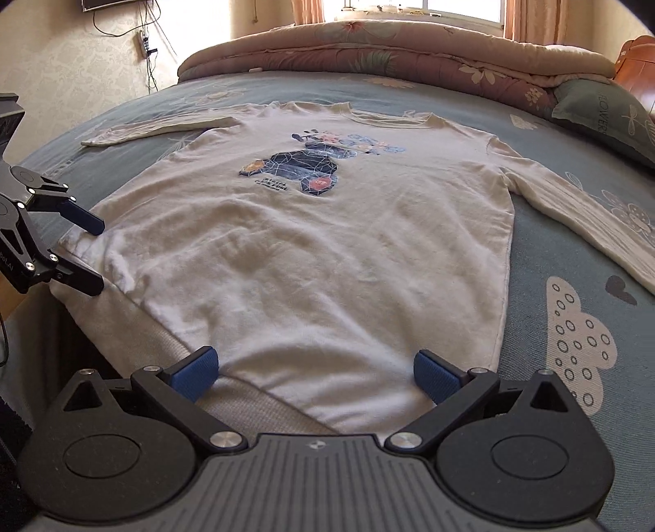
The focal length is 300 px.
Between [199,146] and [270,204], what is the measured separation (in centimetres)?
21.5

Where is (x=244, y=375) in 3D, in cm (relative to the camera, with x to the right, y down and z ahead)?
(-3.7, 4.8, 14.7)

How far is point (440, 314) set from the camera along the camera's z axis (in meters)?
0.17

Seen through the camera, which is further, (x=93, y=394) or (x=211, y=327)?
(x=211, y=327)

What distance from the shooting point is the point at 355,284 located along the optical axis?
18.7cm

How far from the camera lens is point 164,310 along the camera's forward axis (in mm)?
176

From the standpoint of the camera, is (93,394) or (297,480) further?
(93,394)

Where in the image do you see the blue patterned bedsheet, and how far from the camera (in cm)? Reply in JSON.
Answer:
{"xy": [573, 286], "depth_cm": 17.8}

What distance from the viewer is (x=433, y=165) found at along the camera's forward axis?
299 millimetres

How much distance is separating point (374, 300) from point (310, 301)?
0.04m

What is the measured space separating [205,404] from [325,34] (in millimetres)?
1182

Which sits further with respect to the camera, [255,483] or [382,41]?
[382,41]

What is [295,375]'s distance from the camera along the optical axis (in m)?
0.15

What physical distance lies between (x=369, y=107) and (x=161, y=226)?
45.3cm

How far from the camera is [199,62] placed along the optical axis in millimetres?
1168

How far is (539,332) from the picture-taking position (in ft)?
0.51

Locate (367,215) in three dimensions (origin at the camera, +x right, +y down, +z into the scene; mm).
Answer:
(41, -52, 238)

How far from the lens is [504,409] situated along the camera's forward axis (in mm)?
76
